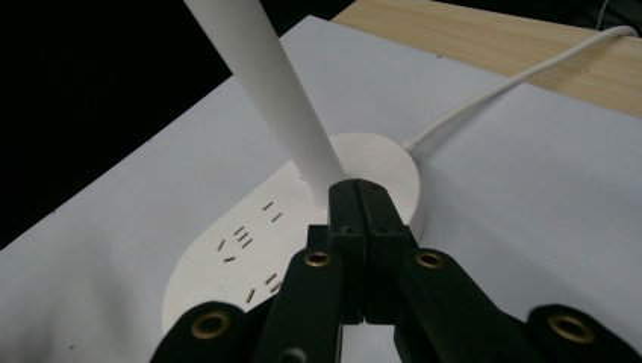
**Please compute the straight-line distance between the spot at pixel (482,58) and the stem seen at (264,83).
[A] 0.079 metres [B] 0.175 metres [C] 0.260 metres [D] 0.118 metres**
[C]

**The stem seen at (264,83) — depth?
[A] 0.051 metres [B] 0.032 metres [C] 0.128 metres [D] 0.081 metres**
[C]

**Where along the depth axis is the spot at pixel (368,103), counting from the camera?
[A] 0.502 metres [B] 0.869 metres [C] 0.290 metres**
[C]

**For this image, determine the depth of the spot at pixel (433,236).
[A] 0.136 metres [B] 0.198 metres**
[B]

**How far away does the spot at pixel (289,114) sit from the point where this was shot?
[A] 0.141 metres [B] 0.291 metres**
[A]

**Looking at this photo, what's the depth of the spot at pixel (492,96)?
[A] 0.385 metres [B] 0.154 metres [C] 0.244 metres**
[C]

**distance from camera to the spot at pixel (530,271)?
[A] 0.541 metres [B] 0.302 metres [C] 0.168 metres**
[C]

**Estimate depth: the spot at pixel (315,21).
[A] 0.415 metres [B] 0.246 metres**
[A]

